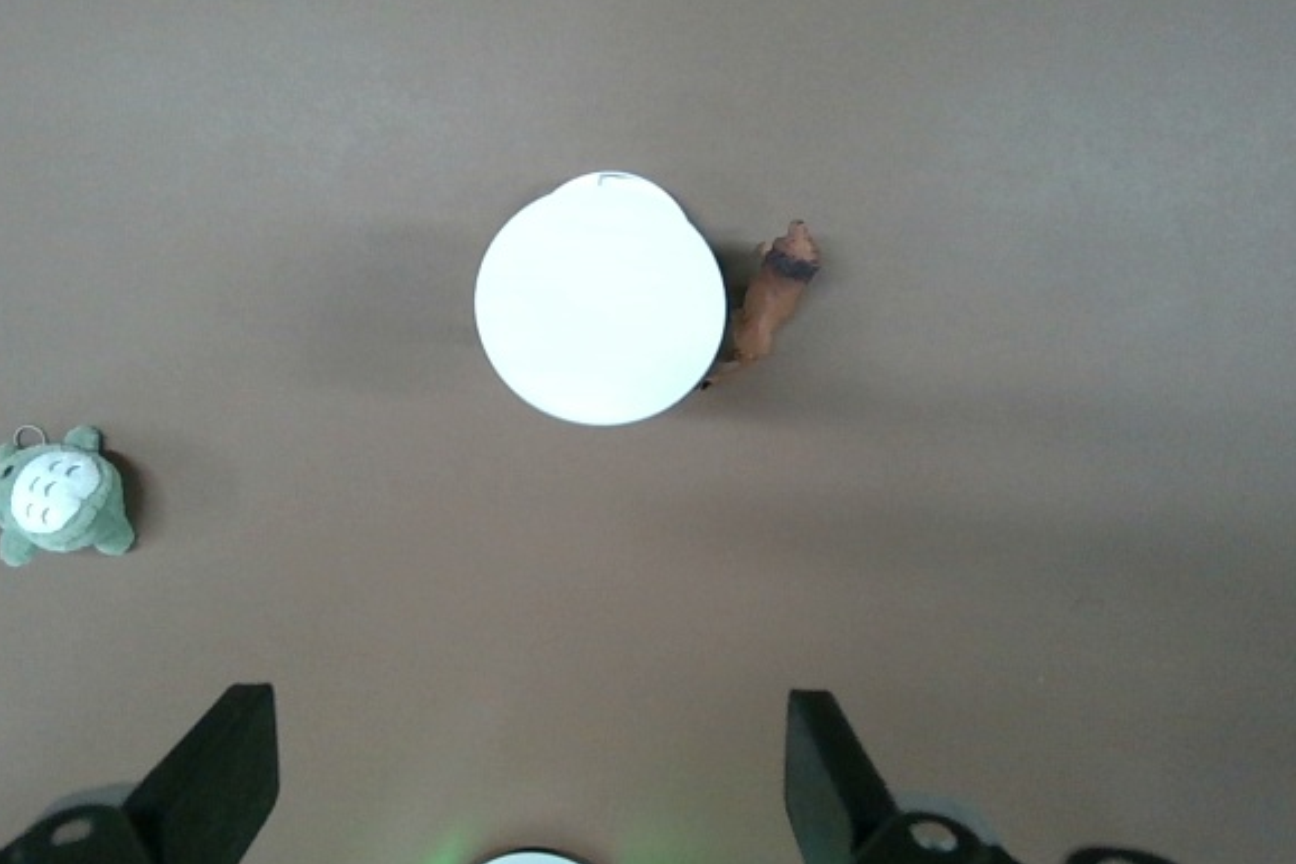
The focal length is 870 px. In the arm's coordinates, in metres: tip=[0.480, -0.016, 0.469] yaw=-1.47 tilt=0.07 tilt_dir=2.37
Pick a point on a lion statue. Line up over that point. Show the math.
Lion statue: at (775, 298)
Going straight down, the gripper lands at: (609, 409)
Offset right in the picture ≈ 0.109 m
Offset up in the picture ≈ 0.078 m
Picture right, in the arm's axes = (cos(yaw), sin(yaw)) = (cos(-1.47), sin(-1.47)) = (0.101, -0.995)
Picture up, in the arm's axes = (-sin(yaw), cos(yaw)) = (0.995, 0.101)
Move = offset right · picture right + offset up · picture up = 0.109 · (0.101, -0.995) + 0.078 · (0.995, 0.101) = (0.089, -0.101) m
Target = tip + move = (0.480, -0.016) + (0.089, -0.101) = (0.569, -0.117) m
Length of the move = √(0.089² + (-0.101)²) = 0.135 m
Lined up to begin with (within 0.02 m)? 0.135 ≥ 0.02, so no
